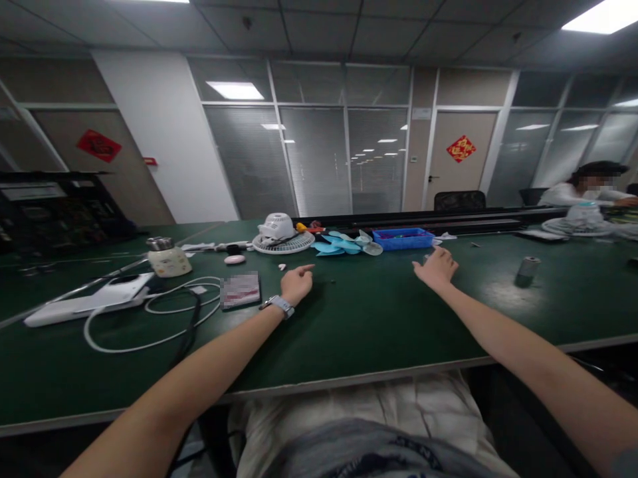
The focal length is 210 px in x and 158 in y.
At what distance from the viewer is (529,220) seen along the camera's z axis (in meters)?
0.892

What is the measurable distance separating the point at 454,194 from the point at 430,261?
1357 millimetres

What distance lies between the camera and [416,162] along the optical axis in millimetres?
2912

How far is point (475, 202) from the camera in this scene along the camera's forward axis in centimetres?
147.4

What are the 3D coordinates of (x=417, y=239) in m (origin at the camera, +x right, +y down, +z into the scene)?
(0.341, 0.004, 0.674)

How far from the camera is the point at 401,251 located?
0.677 metres

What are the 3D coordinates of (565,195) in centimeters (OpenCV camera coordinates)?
(193.0, -46.8, 133.8)

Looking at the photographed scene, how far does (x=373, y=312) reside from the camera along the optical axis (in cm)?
38.0

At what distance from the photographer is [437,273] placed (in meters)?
0.404

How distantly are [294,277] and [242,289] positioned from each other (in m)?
0.141

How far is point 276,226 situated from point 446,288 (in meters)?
0.547

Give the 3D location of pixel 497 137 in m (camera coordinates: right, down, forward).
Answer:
(2.535, -1.952, 2.618)

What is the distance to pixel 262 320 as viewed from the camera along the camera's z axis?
33.2 cm

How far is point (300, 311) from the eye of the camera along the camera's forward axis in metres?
0.407

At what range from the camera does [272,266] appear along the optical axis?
680 millimetres
